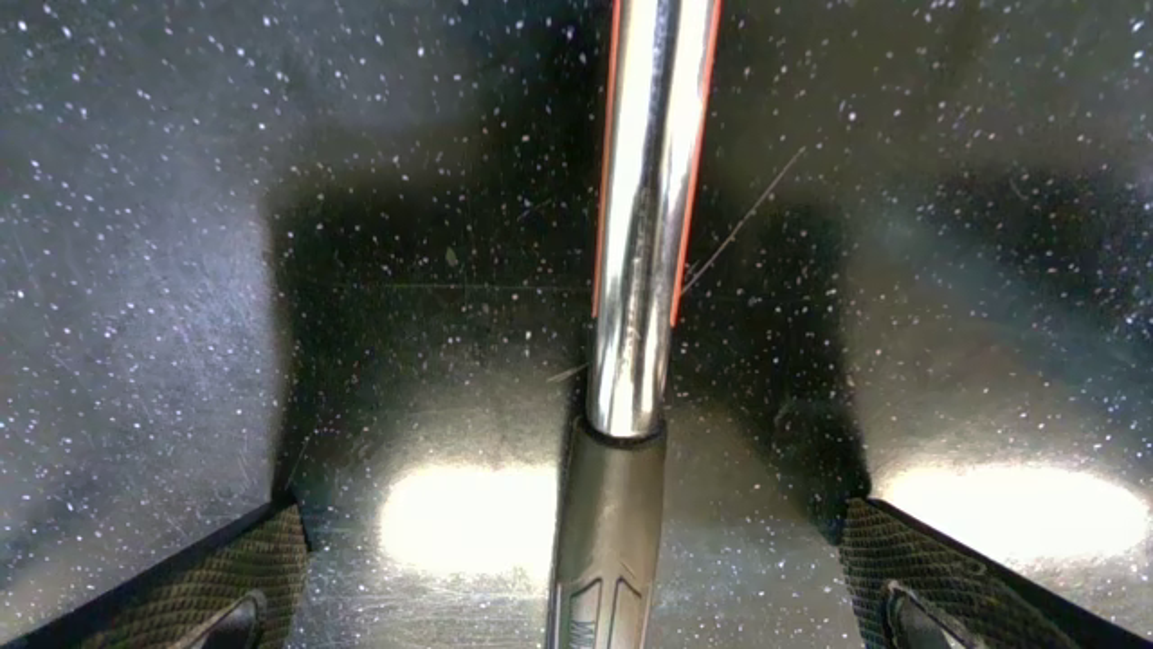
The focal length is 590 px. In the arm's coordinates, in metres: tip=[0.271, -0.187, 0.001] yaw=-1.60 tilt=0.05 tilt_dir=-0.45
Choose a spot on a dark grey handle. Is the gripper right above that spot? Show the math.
Dark grey handle: at (604, 543)
Where the gripper would land: (575, 511)
Gap right in the image ≈ 0.004 m
Gap up in the image ≈ 0.005 m (as if seen from straight overhead; perspective puts the point's pixel below the landing spot)
Image right, in the arm's axes = (cos(yaw), sin(yaw)) = (cos(-1.60), sin(-1.60)) = (-0.029, -1.000)
Image up, in the arm's axes = (-sin(yaw), cos(yaw)) = (1.000, -0.029)
Move = gap right * image right + gap up * image up = 0.004 * (-0.029, -1.000) + 0.005 * (1.000, -0.029) = (0.005, -0.004) m
New position = tip + move = (0.271, -0.187) + (0.005, -0.004) = (0.276, -0.191) m
Length of the move = sqrt(0.005^2 + (-0.004)^2) = 0.006 m
Lined up (within 0.02 m)? 0.006 < 0.02, so yes
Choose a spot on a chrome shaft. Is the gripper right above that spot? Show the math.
Chrome shaft: at (640, 201)
Where the gripper would land: (575, 511)
Gap right in the image ≈ 0.006 m
Gap up in the image ≈ 0.054 m
Image right, in the arm's axes = (cos(yaw), sin(yaw)) = (cos(-1.60), sin(-1.60)) = (-0.029, -1.000)
Image up, in the arm's axes = (-sin(yaw), cos(yaw)) = (1.000, -0.029)
Move = gap right * image right + gap up * image up = 0.006 * (-0.029, -1.000) + 0.054 * (1.000, -0.029) = (0.054, -0.008) m
New position = tip + move = (0.271, -0.187) + (0.054, -0.008) = (0.325, -0.195) m
Length of the move = sqrt(0.054^2 + (-0.008)^2) = 0.055 m
Lined up (within 0.02 m)? 0.055 >= 0.02, so no
